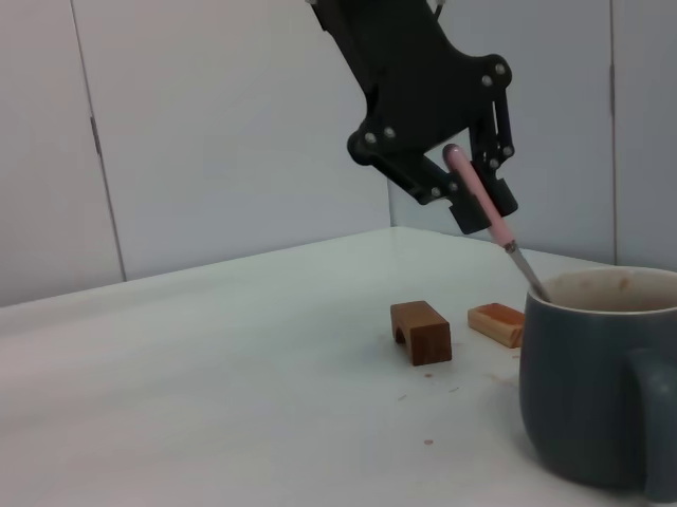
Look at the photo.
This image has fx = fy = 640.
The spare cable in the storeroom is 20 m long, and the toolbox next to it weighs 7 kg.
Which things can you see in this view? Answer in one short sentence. I can see a black gripper, a pink-handled tool, a dark mug, a brown block with a notch and an orange-brown block on a white surface.
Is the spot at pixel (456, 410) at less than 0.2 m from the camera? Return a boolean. False
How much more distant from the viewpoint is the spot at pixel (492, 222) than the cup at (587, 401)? Around 0.049 m.
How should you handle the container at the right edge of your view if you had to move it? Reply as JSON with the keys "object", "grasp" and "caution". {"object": "dark mug", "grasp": "hold it by the handle or by the rim", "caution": "take the tool out first and keep the mug upright in case there is anything inside"}
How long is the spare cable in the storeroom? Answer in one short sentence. The spare cable is 20 m long.
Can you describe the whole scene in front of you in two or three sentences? A black gripper is holding a thin tool with a pink handle, and the tool's tip reaches into a dark mug at the right. Two small blocks, one brown and one orange-brown, sit on a white surface with a few small reddish marks. Plain pale panels stand behind the surface.
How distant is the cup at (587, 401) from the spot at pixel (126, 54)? Around 0.693 m.
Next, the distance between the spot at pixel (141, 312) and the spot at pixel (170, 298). Around 0.047 m.
